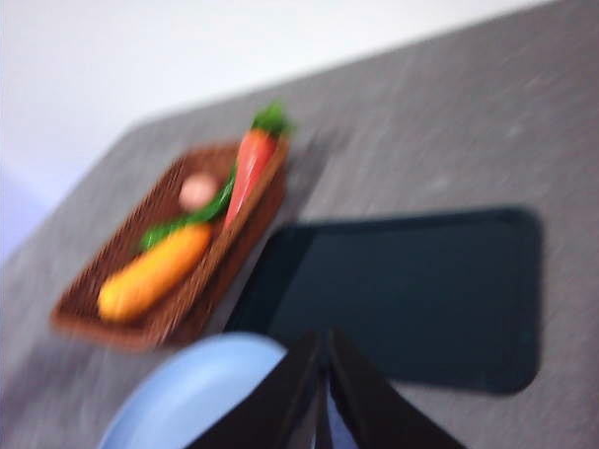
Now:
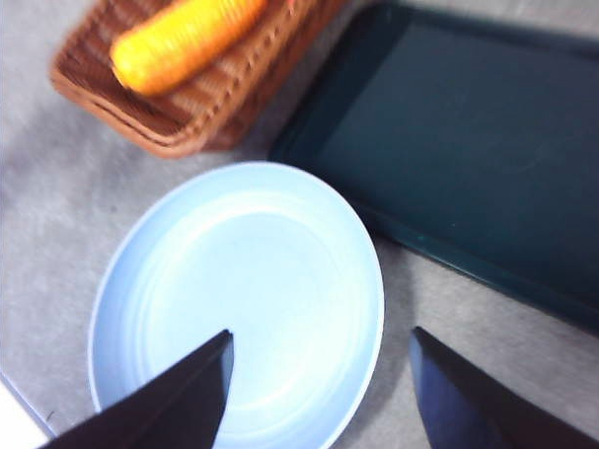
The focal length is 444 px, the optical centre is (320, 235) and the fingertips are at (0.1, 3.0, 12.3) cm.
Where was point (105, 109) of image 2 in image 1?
[92, 336]
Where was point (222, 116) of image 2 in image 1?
[178, 313]
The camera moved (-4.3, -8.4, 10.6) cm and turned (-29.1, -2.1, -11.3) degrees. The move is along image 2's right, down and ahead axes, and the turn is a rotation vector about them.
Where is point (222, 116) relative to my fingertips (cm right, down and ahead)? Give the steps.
Match in image 1: (178, 313)
Lens distortion: small
Corrected for the turn = (178, 313) rotated by (29.1, 2.1, 11.3) degrees = (199, 53)
Parallax in y = 53 - 116 = -63 px
Pixels from centre = 53 - 235 = -182 px
Depth = (focal length * move down - pixels from centre * move ahead) / parallax = (444 * (-8.4) - (-182) * 10.6) / (-63) = (-3729.6 - (-1929.2)) / (-63) = -1800.4 / (-63) = 28.6 cm
Right of the camera = (x - centre x) * depth / focal length = (222 - 320) * 28.6 / 444 = -6.3 cm
Down from the camera = (y - centre y) * depth / focal length = (116 - 235) * 28.6 / 444 = -7.7 cm
From the fingertips = (right, down, depth) - fingertips = (-6.3, -7.7, 28.6) - (0.1, 3.0, 12.3) = (-6.4, -10.7, 16.3) cm
Between the fingers? no
